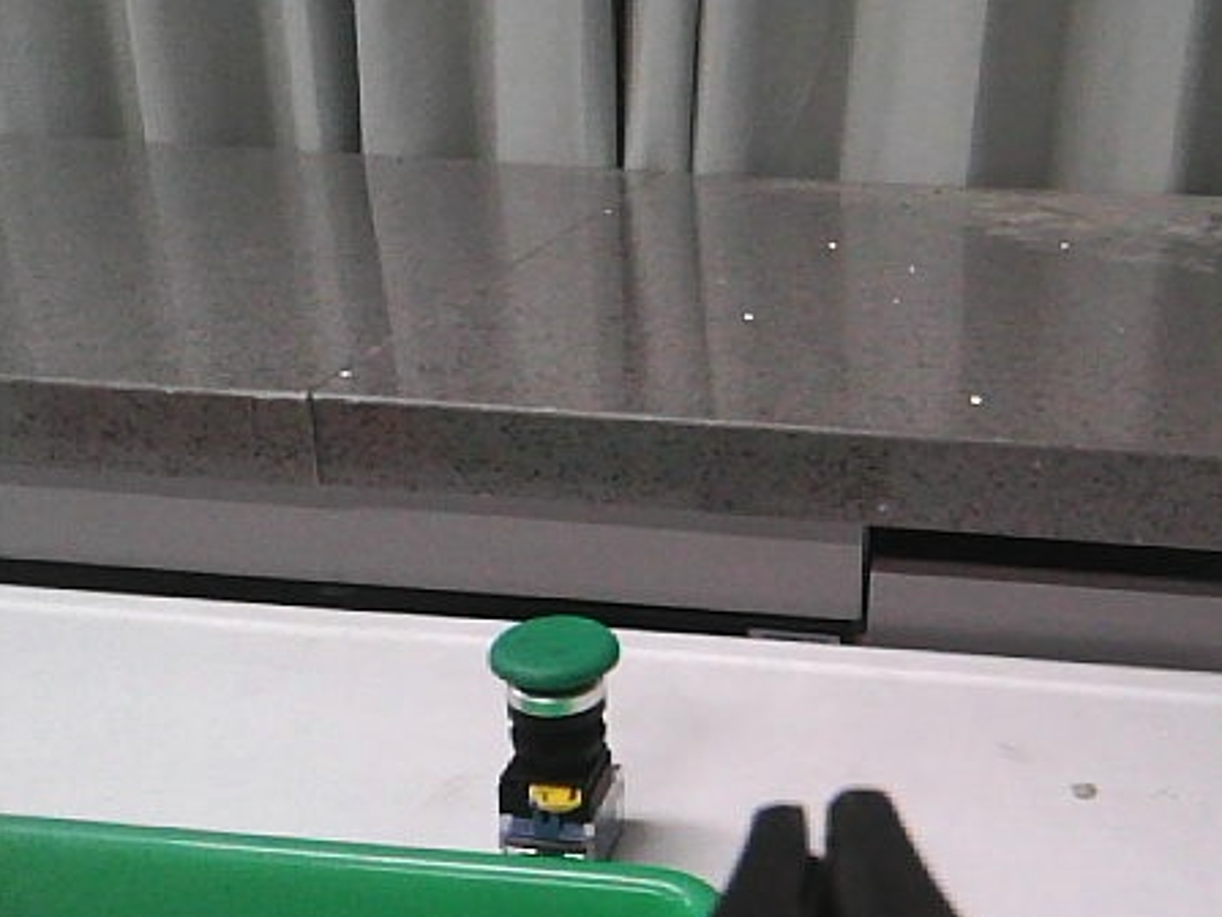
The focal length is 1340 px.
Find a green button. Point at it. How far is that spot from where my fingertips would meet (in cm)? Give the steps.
Where the fingertips would meet: at (844, 902), depth ≈ 11.7 cm
Green button: at (555, 653), depth ≈ 39.3 cm
Ahead = object depth - fingertip depth = 39.3 - 11.7 = 27.6 cm
Right of the fingertips ≈ -7.8 cm
Down from the fingertips ≈ 0.3 cm
Total distance = √(ahead² + right² + down²) = √(27.6² + (-7.8)² + 0.3²) = 28.7 cm
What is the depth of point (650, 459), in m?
0.530
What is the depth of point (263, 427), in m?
0.542
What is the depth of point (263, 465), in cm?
54.9
